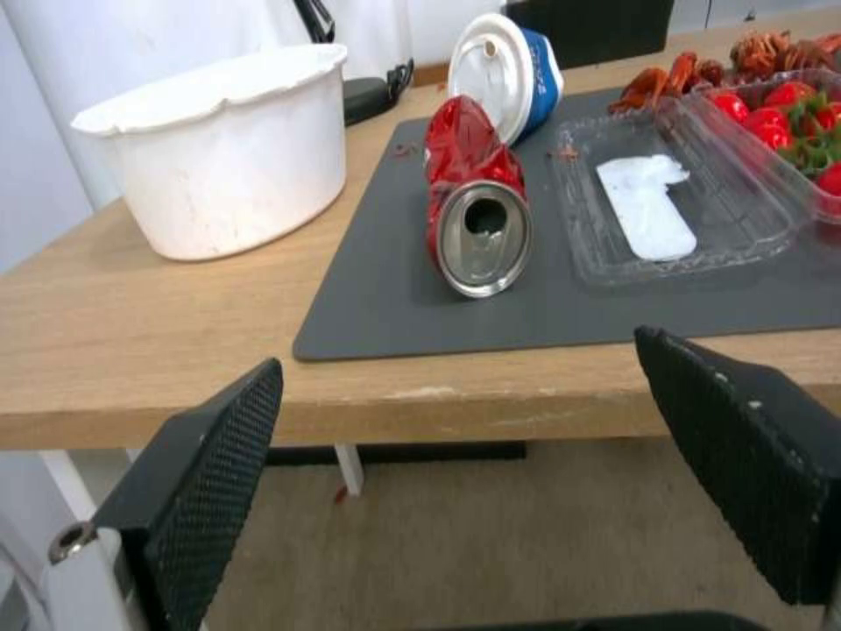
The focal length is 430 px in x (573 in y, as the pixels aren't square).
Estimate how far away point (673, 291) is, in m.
0.226
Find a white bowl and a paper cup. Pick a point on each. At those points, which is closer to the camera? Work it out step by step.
White bowl: pixel (228, 149), depth ≈ 31.2 cm
Paper cup: pixel (508, 74), depth ≈ 36.7 cm
Depths: 31.2 < 36.7
Answer: white bowl
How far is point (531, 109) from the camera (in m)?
0.416
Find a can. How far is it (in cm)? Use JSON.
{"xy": [472, 206], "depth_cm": 23.5}
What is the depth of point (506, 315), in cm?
24.0
